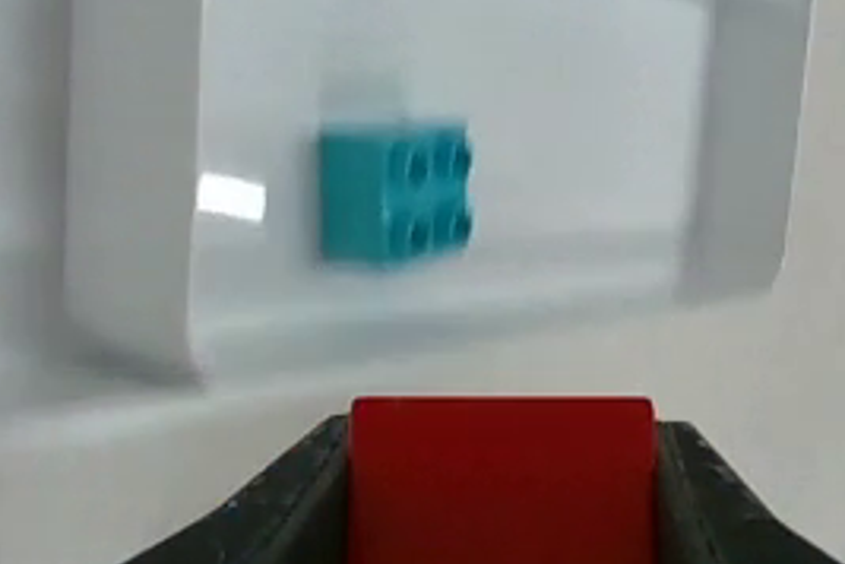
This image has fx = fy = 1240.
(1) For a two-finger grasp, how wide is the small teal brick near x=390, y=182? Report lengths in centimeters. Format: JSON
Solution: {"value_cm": 3.5}
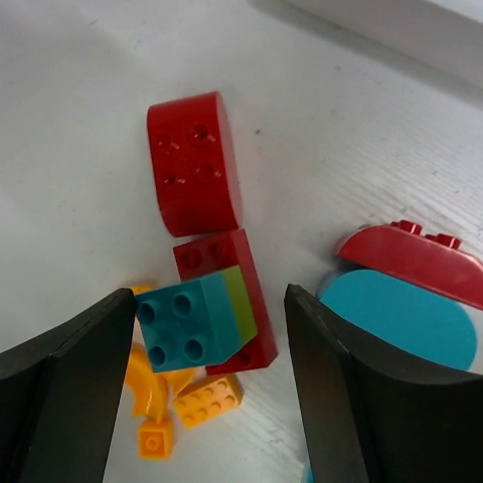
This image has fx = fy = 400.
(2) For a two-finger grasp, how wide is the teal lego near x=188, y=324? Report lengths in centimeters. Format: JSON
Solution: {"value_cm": 3.3}
